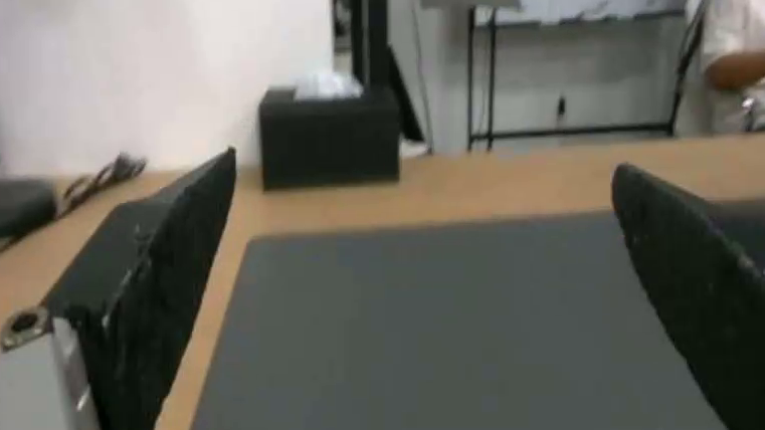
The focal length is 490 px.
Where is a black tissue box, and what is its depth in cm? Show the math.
Location: (320, 142)
Edge pixels: (261, 139), (399, 130)
Size in pixels = √((399 - 261)² + (139 - 130)²) = 138 px
Real size ≈ 19.5 cm
Distance from the camera = focal length × real size / size in pixels = 490 × 19.5 / 138 = 69.2 cm
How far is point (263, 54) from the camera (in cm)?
78.4
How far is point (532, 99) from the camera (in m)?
3.170
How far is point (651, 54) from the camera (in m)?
3.205
